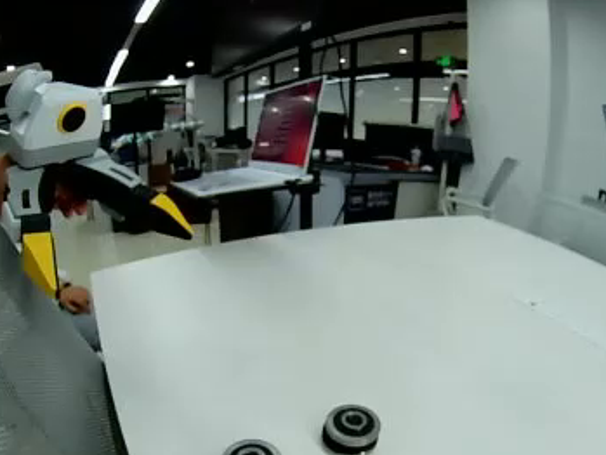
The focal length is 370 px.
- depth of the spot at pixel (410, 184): 2385 millimetres
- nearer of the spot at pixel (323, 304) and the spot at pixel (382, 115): the spot at pixel (323, 304)
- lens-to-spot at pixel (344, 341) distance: 365 millimetres
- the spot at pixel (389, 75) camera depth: 3690 millimetres
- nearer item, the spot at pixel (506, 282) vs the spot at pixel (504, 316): the spot at pixel (504, 316)
